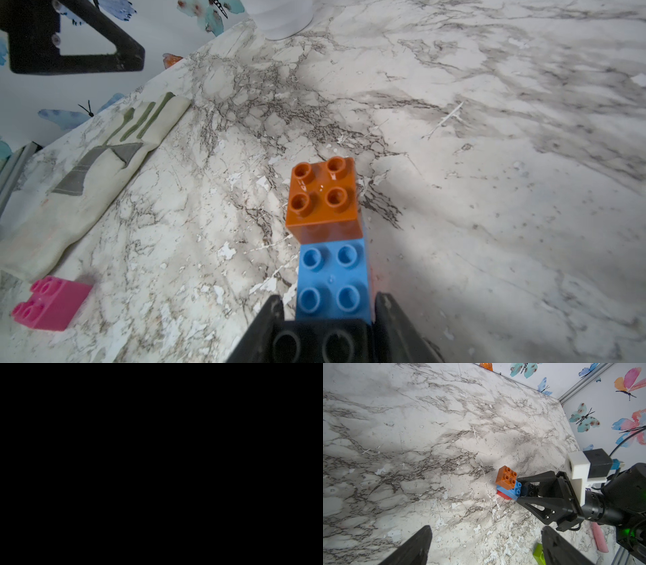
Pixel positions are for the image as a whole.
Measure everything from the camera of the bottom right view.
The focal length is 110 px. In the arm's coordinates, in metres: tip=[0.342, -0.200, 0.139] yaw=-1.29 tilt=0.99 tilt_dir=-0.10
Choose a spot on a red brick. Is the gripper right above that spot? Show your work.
Red brick: at (504, 495)
Going straight down, the gripper lands at: (450, 524)
Error right in the picture ~ 0.107 m
Error up in the picture ~ 0.053 m
Picture right, in the arm's axes = (cos(yaw), sin(yaw)) = (cos(-1.29), sin(-1.29)) = (0.277, -0.961)
Picture up, in the arm's axes = (-sin(yaw), cos(yaw)) = (0.961, 0.277)
Move = error right * picture right + error up * picture up = 0.107 * (0.277, -0.961) + 0.053 * (0.961, 0.277) = (0.081, -0.088) m
New position = tip + move = (0.342, -0.200) + (0.081, -0.088) = (0.423, -0.288) m
Distance to move = sqrt(0.081**2 + (-0.088)**2) = 0.120 m
Lined up (within 0.02 m)? 0.120 >= 0.02, so no
